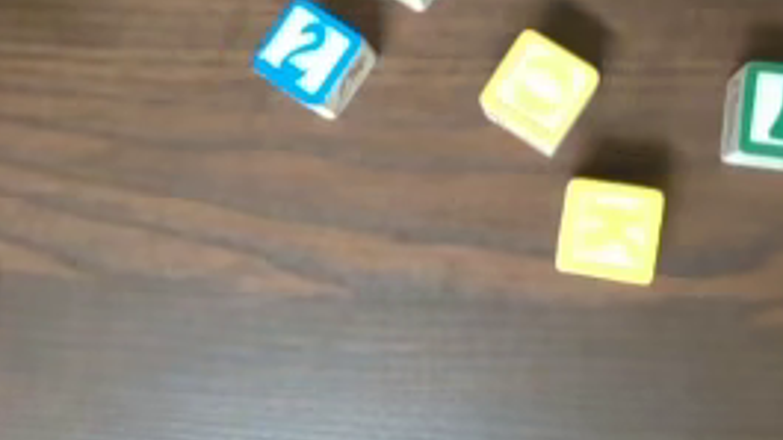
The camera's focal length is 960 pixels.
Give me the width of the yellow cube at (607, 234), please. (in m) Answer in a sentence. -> The real width of the yellow cube at (607, 234) is roughly 0.030 meters.
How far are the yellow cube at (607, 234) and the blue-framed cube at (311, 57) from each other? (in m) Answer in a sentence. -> The estimated distance from the blue-framed cube at (311, 57) to the yellow cube at (607, 234) is 0.114 meters.
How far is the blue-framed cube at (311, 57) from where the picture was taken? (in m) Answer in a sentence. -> From the viewpoint of this photo, the blue-framed cube at (311, 57) is 0.330 meters away.
